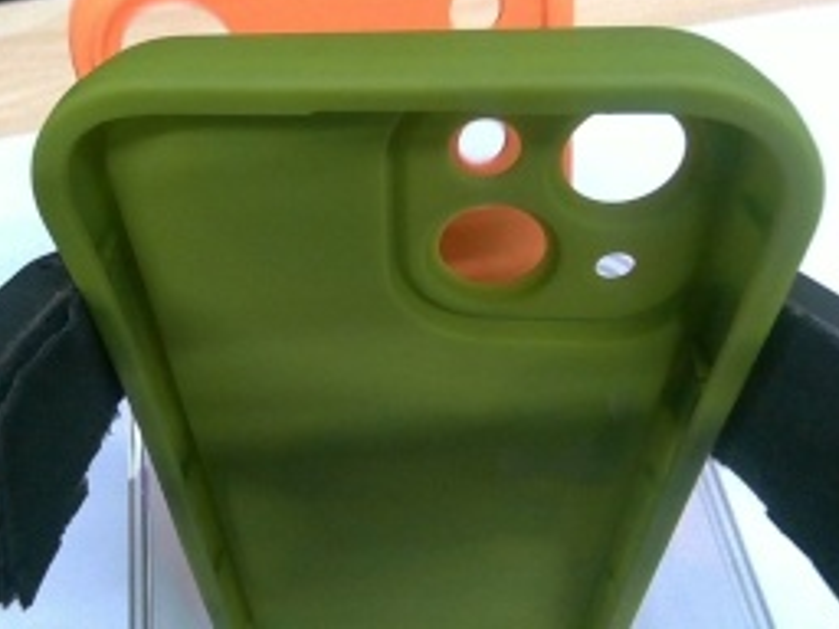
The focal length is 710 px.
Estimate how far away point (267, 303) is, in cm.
8.5
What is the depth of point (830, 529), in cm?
7.1
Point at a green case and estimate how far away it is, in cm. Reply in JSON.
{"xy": [430, 424], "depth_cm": 9.3}
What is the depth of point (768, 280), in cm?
7.0
